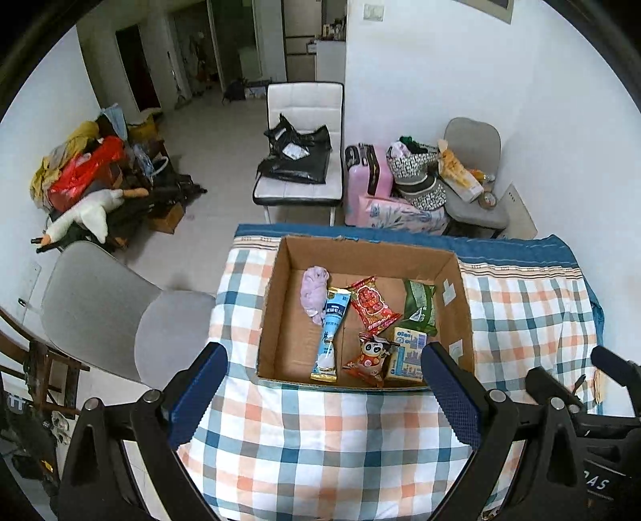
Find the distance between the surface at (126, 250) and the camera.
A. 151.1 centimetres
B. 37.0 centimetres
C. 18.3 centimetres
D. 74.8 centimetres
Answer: A
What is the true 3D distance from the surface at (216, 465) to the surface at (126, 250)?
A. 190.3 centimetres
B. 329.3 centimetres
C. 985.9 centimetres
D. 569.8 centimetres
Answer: A
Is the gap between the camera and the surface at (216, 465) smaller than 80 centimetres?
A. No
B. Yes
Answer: B
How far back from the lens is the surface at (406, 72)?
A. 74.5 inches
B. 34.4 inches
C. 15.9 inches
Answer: B
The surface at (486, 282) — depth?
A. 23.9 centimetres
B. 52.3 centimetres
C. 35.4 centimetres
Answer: B
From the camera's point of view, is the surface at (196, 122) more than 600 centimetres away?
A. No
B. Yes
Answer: A
